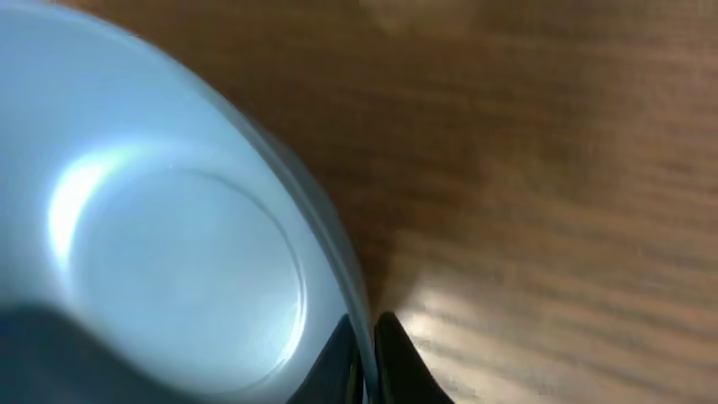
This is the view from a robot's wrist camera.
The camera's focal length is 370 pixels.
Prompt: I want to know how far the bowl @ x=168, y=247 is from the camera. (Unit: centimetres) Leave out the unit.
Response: 13.8

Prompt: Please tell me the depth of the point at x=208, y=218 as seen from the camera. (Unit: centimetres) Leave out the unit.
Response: 13.5

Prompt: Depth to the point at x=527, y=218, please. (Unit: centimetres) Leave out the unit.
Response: 12.2

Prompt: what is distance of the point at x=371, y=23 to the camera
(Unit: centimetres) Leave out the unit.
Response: 12.4

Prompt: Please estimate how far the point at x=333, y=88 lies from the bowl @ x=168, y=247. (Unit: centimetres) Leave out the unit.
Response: 8.7

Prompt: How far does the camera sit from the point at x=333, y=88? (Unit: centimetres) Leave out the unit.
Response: 13.0

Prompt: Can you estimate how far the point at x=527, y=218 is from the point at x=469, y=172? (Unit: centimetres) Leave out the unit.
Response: 2.5

